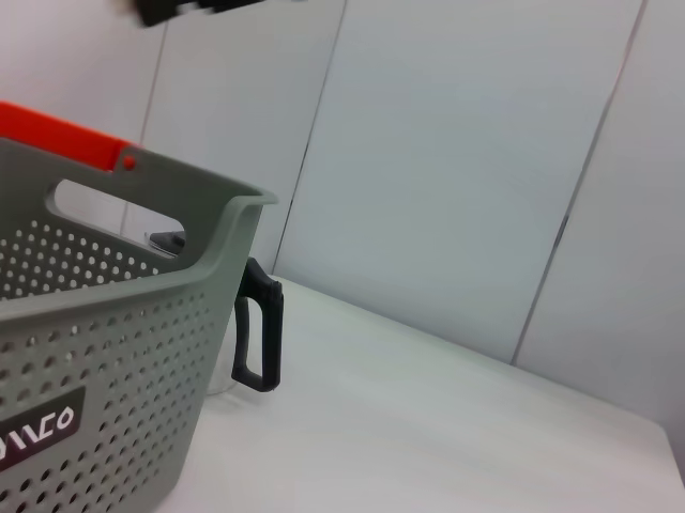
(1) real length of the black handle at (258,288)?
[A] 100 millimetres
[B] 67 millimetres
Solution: A
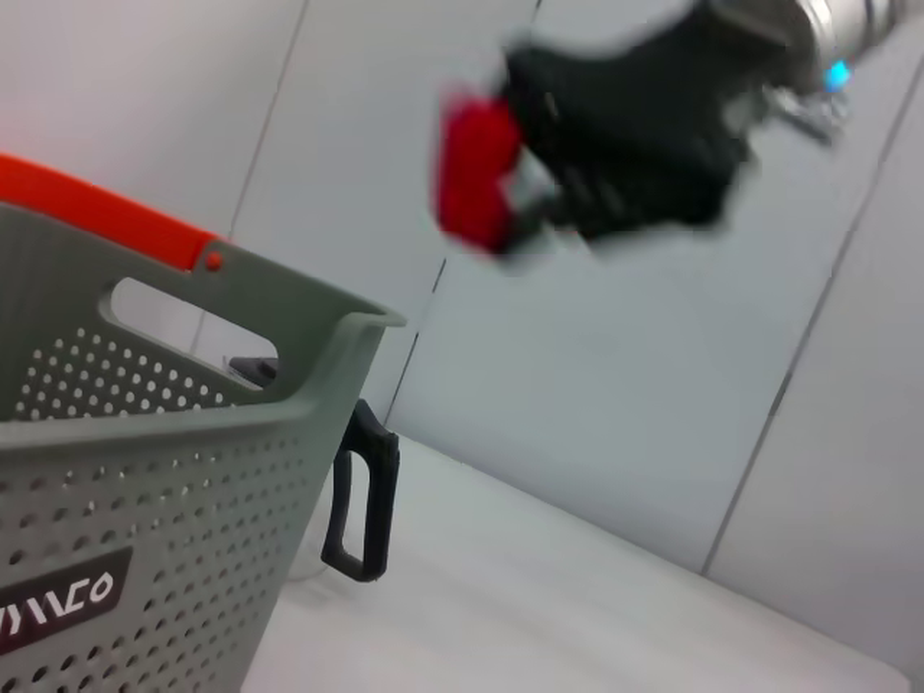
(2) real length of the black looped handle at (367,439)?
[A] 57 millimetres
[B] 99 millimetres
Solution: B
